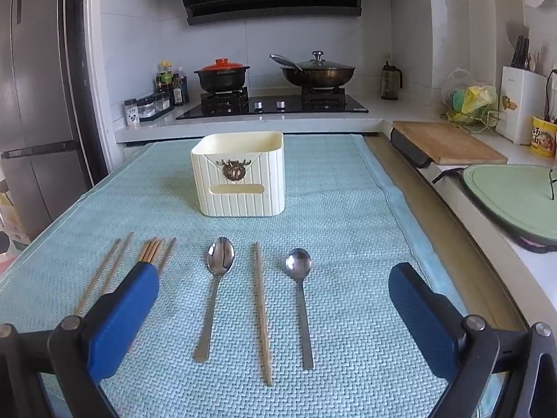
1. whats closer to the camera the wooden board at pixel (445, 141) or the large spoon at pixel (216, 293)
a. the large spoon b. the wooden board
a. the large spoon
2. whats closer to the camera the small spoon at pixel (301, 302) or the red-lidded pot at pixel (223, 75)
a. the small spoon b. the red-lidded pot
a. the small spoon
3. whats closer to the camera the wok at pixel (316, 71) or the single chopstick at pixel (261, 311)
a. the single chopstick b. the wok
a. the single chopstick
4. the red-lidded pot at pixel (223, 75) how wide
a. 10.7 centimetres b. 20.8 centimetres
b. 20.8 centimetres
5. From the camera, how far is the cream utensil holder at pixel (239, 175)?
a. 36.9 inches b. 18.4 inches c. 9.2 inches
b. 18.4 inches
